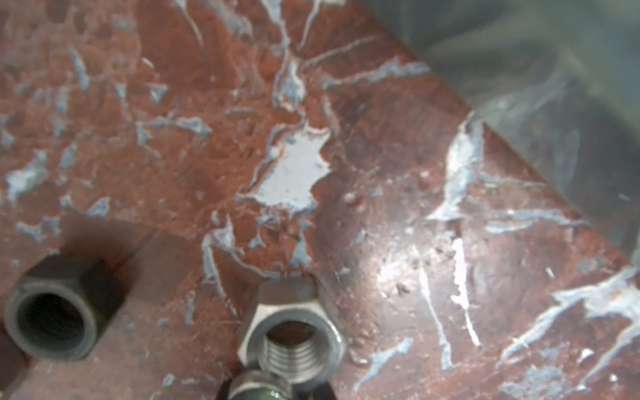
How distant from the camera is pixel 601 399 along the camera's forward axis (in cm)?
11.0

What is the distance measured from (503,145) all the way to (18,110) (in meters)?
0.11

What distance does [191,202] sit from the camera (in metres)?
0.08

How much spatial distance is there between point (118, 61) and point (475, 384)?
124mm

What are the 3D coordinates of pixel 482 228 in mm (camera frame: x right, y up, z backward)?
(40, -7, -89)

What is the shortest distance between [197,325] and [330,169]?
53 millimetres

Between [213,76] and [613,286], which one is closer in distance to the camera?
[213,76]

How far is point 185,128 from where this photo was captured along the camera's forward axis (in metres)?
0.07

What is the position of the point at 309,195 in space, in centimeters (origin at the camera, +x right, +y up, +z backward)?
(-0.3, 0.1, -8.0)

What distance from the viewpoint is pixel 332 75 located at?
7.4 centimetres

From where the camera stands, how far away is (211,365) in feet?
0.29

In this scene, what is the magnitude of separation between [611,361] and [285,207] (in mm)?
106

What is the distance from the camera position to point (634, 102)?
8.3cm

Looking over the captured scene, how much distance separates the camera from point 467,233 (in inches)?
3.48

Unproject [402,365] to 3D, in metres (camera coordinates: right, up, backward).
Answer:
(0.023, -0.045, -0.098)

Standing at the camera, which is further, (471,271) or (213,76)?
(471,271)

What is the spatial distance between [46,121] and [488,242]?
0.354 feet

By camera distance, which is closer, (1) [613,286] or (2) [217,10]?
(2) [217,10]

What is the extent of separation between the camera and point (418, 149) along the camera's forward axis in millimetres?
81

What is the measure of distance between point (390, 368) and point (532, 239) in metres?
0.05

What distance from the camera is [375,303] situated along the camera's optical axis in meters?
0.09
